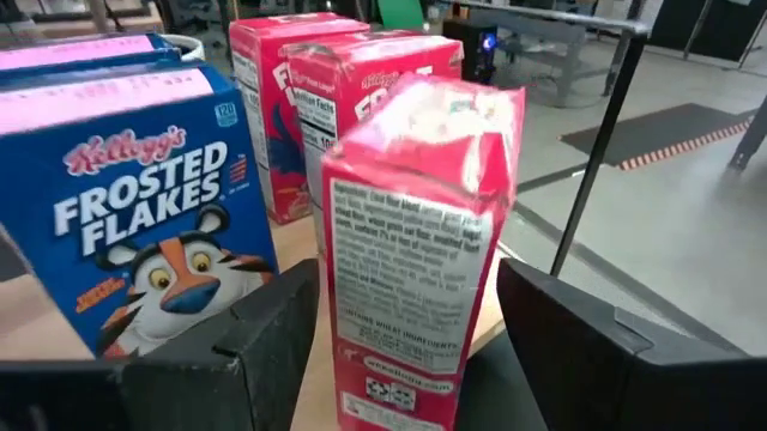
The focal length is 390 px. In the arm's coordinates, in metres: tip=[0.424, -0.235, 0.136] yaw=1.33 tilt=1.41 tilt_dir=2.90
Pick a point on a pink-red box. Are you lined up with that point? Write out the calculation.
Pink-red box: at (420, 241)
Spot straight below the gripper: (419, 281)
Error right in the image ≈ -0.003 m
Error up in the image ≈ -0.016 m (measured in the arm's xy plane; from this camera angle, the point appears above the landing spot)
Image right, in the arm's axes = (cos(yaw), sin(yaw)) = (cos(1.33), sin(1.33)) = (0.238, 0.971)
Image up, in the arm's axes = (-sin(yaw), cos(yaw)) = (-0.971, 0.238)
Move = error right · image right + error up · image up = -0.003 · (0.238, 0.971) + (-0.016) · (-0.971, 0.238) = (0.015, -0.007) m
New position = tip + move = (0.424, -0.235) + (0.015, -0.007) = (0.439, -0.242) m
Distance to move = √(0.015² + (-0.007)²) = 0.017 m
Lined up (within 0.02 m)? 0.017 < 0.02, so yes
